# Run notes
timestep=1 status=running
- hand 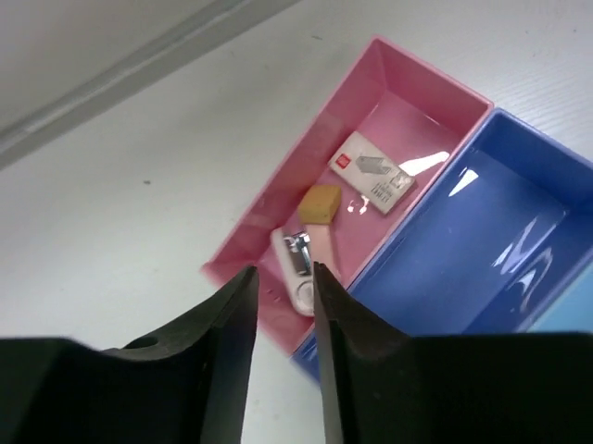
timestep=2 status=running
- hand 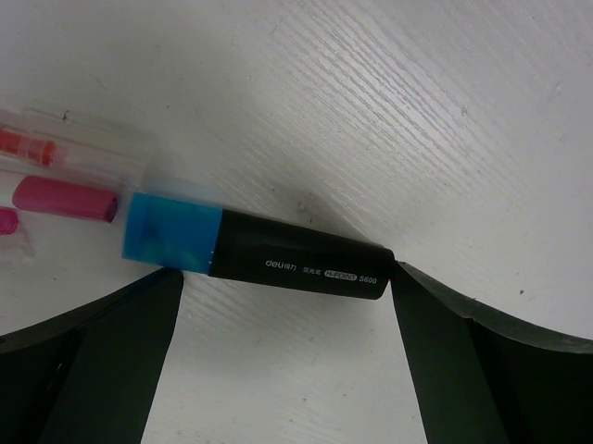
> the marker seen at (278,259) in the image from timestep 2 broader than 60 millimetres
No.
